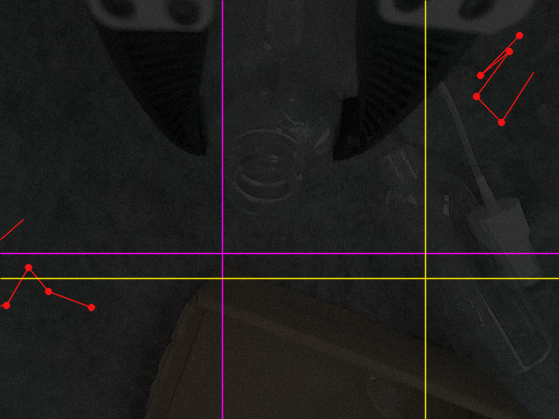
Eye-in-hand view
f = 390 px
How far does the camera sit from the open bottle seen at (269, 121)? Approximately 12.3 centimetres.
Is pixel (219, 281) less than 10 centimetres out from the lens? nope
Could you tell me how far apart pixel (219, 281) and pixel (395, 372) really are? approx 8.8 centimetres
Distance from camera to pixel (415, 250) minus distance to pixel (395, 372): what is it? 4.8 centimetres farther.
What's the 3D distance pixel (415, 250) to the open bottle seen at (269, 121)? It comes to 13.1 centimetres.
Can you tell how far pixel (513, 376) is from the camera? About 23.6 centimetres.
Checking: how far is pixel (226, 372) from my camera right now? 23.5 centimetres.
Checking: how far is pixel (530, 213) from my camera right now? The depth is 21.8 centimetres.
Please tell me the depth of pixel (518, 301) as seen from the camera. About 20.6 centimetres.
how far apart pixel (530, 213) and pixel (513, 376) The distance is about 10.0 centimetres.
